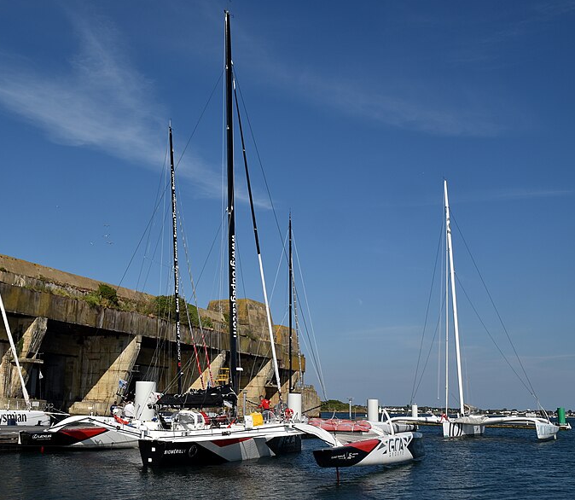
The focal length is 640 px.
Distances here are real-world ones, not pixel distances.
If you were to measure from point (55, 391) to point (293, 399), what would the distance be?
22.3 m

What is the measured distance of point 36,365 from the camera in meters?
42.0

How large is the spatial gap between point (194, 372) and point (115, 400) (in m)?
14.5

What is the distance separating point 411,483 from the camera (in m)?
24.8

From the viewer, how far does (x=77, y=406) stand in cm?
4311

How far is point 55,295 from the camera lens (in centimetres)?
4011

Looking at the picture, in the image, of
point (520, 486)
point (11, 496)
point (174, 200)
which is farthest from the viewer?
point (174, 200)

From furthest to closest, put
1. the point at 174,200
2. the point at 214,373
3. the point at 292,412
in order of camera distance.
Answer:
the point at 214,373, the point at 174,200, the point at 292,412

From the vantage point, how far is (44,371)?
149 feet

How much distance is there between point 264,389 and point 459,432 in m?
22.9

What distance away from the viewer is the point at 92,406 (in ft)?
140

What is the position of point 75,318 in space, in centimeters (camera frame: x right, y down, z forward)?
(-1378, 447, 4155)

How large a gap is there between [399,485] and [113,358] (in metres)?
28.1

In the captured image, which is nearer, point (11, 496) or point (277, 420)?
point (11, 496)

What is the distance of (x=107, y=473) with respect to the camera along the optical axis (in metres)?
25.1

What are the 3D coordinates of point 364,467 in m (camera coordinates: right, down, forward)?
(3.35, 9.42, 27.70)

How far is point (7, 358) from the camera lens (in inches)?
1455

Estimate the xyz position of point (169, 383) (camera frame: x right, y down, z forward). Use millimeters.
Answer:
(-10372, 11723, 56075)

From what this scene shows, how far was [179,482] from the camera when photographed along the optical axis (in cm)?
2293

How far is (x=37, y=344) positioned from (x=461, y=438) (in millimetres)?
31859

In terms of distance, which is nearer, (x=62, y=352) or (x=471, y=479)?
(x=471, y=479)

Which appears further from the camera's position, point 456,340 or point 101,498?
point 456,340

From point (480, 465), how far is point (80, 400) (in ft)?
92.9
